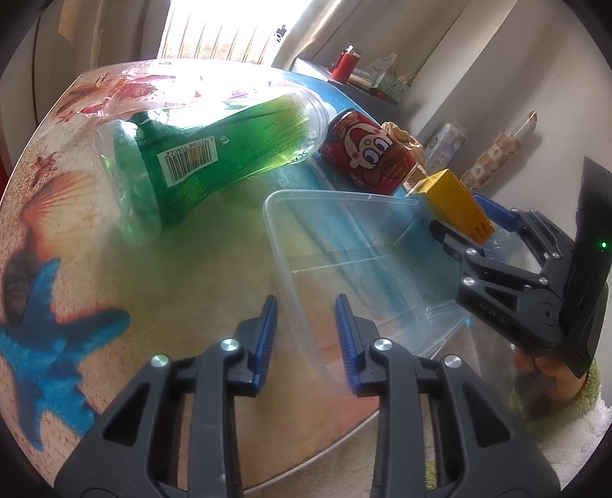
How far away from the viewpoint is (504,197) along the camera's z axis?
1.237 meters

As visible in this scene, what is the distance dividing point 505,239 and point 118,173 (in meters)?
1.680

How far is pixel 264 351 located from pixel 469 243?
15.6 cm

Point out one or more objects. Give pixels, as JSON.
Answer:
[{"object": "worktop", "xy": [95, 275]}]

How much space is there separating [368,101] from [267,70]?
31.28 inches

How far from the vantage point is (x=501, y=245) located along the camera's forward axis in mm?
1129

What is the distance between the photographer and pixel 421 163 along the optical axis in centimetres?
30.1

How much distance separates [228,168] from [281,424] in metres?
0.142

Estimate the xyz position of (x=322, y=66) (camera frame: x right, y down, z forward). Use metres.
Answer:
(0.078, -0.958, 1.009)

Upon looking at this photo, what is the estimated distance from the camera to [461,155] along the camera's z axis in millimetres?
1389

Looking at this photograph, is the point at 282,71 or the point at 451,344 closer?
the point at 451,344

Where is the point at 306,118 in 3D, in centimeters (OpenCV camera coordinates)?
(-0.1, -9.7, 16.4)

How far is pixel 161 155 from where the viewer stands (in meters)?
0.081

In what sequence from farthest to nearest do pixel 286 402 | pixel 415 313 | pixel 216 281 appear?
pixel 415 313, pixel 216 281, pixel 286 402

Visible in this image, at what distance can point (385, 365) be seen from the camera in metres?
0.072

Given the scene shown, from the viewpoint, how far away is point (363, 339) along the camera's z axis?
0.087 m

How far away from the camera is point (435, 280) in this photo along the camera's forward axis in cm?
21.8

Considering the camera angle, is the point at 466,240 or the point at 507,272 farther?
the point at 466,240
